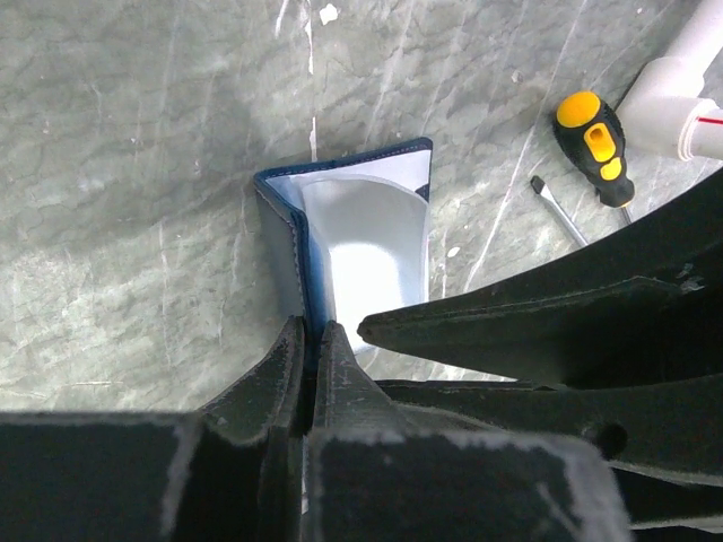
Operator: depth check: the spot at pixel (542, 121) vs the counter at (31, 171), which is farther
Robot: the spot at pixel (542, 121)
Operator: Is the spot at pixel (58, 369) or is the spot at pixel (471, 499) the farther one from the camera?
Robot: the spot at pixel (58, 369)
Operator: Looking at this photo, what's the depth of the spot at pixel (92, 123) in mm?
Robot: approx. 151 millimeters
